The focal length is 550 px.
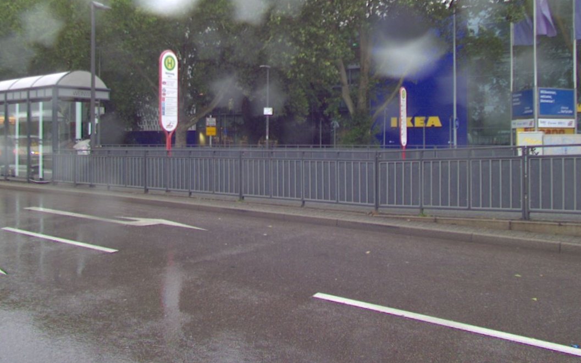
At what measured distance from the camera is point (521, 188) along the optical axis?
24.8 feet

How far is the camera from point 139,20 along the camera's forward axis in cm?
3673

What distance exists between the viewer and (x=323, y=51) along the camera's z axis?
3195cm

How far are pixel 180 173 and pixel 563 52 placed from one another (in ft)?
110

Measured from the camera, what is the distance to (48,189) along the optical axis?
13.9m

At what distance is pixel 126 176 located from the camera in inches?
491

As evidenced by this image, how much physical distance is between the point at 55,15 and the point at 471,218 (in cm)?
4212

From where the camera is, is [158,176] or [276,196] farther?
[158,176]

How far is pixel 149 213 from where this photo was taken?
1199 cm

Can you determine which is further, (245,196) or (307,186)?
(245,196)

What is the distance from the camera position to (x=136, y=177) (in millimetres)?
12250

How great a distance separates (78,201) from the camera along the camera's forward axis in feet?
40.3

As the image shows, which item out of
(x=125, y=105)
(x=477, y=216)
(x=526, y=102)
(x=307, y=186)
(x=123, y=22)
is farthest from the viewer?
(x=125, y=105)

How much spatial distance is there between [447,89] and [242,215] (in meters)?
52.7

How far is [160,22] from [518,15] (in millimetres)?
22844

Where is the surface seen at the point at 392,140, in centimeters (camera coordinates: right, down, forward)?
(1134, -455, 6232)

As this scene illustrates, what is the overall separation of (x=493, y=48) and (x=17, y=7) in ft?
141

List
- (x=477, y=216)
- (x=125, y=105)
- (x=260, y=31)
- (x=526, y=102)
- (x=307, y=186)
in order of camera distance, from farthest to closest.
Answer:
(x=125, y=105) → (x=260, y=31) → (x=526, y=102) → (x=307, y=186) → (x=477, y=216)

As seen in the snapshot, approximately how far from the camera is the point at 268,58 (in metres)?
39.1

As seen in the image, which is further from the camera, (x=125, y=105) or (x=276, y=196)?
(x=125, y=105)

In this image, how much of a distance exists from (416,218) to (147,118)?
69.6 meters

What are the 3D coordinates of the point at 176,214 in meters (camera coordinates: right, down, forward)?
(-2.11, 0.60, 10.07)

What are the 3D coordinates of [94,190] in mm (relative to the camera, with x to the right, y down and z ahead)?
(-4882, 225, 13389)
